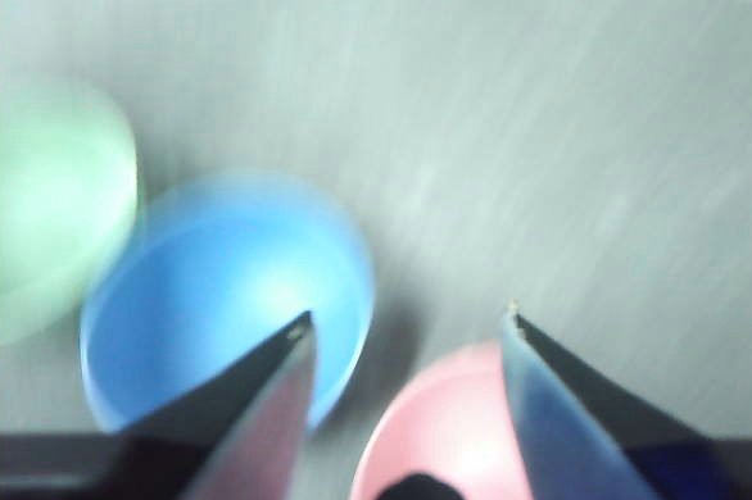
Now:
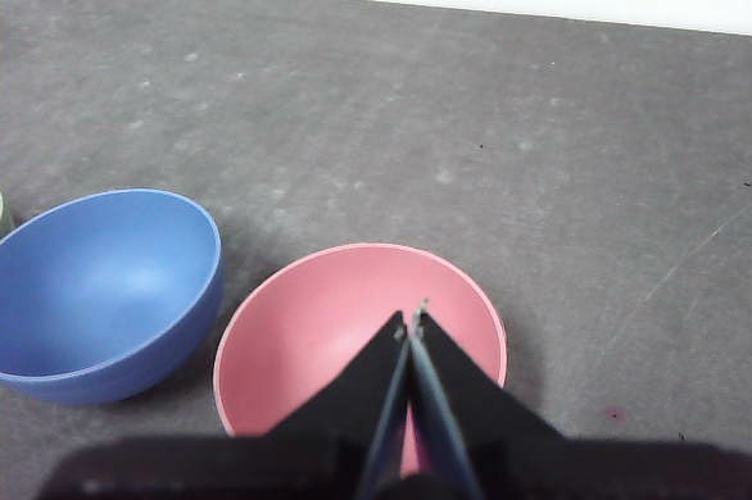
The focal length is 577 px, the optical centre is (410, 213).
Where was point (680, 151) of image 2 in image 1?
out of view
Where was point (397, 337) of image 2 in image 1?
on the gripper
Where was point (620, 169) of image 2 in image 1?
out of view
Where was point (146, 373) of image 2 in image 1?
hidden
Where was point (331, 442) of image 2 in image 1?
on the gripper
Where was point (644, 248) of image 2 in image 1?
out of view
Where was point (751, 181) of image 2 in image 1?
out of view
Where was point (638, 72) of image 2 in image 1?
out of view
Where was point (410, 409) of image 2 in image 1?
on the gripper
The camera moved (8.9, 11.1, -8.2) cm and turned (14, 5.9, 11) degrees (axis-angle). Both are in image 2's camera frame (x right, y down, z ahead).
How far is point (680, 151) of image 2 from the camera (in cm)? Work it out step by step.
In image 1: out of view, so can't triangulate
Estimated depth ≈ 52.6 cm
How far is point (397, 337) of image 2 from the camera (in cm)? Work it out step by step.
In image 1: it moves with the camera, so can't triangulate
Estimated depth ≈ 11.2 cm
